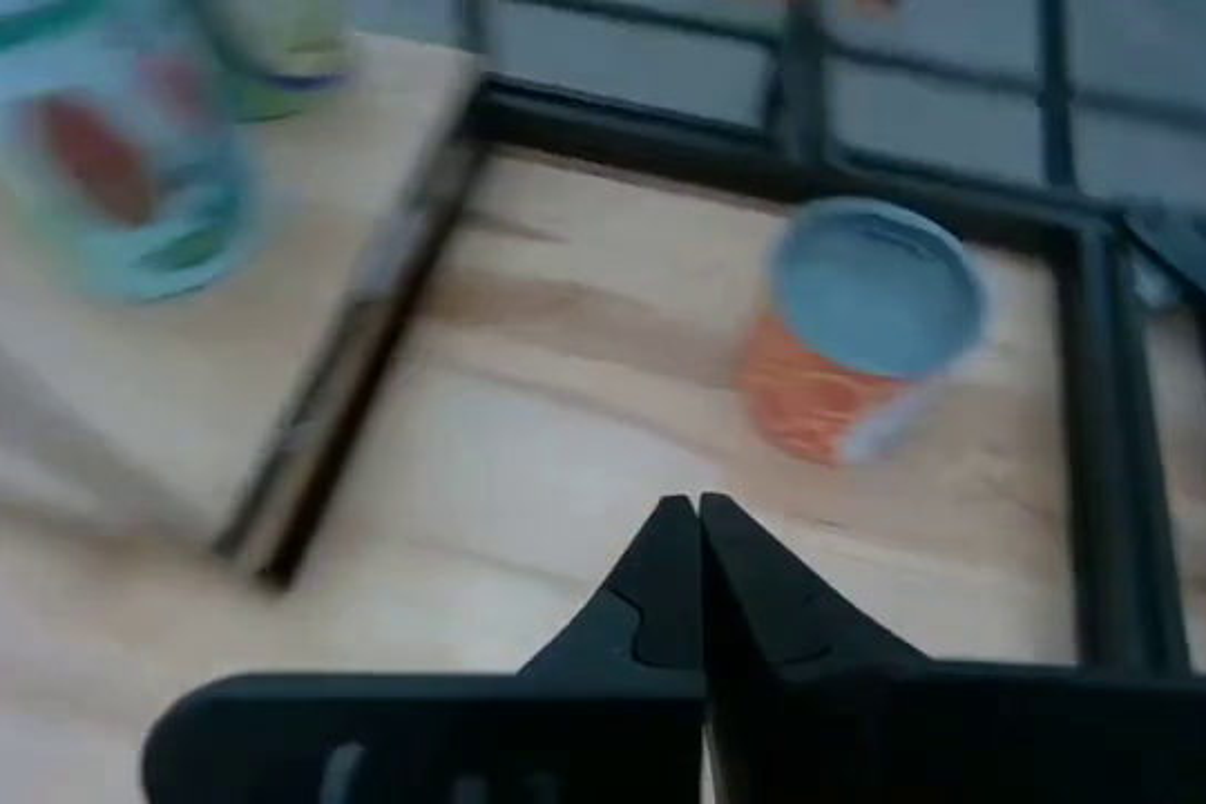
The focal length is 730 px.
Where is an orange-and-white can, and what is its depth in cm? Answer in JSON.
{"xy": [865, 331], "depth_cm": 22.2}
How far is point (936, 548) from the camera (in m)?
0.246
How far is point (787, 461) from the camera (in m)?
0.257
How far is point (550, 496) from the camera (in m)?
0.245
